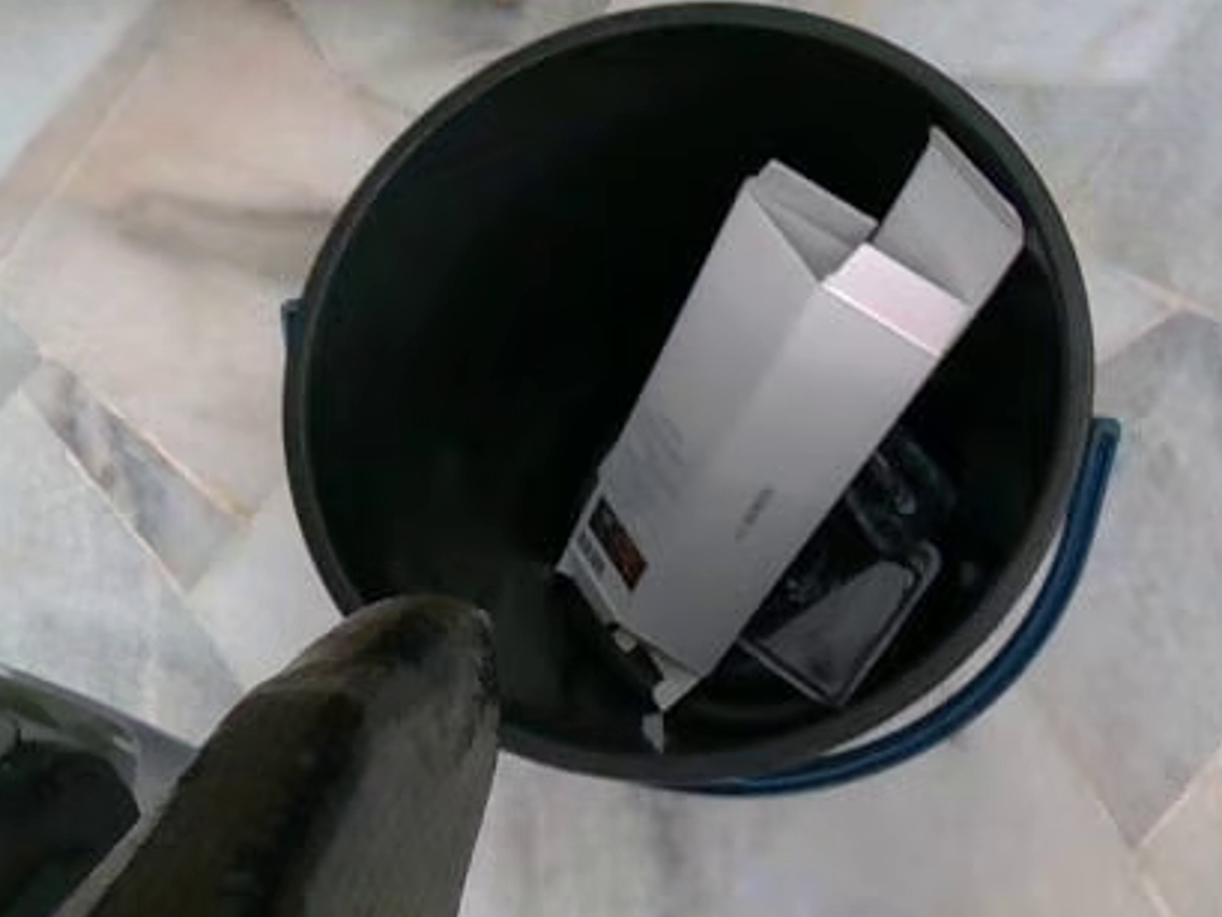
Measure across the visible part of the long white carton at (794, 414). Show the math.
True size: about 10.3 cm
Opposite edges: (676, 327), (861, 463)
Size in pixels = sqrt((861 - 676)^2 + (463 - 327)^2) = 230 px
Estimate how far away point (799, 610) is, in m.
0.679
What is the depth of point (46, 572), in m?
0.771
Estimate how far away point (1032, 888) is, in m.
0.651
